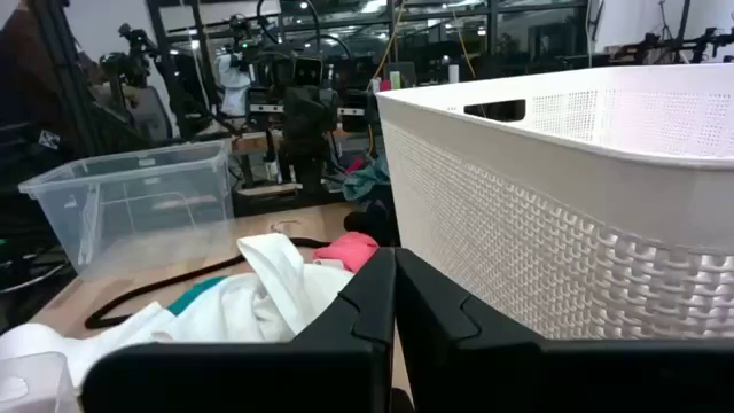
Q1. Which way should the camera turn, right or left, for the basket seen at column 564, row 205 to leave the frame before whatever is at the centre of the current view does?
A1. Left.

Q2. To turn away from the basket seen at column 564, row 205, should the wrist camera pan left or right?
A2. Left.

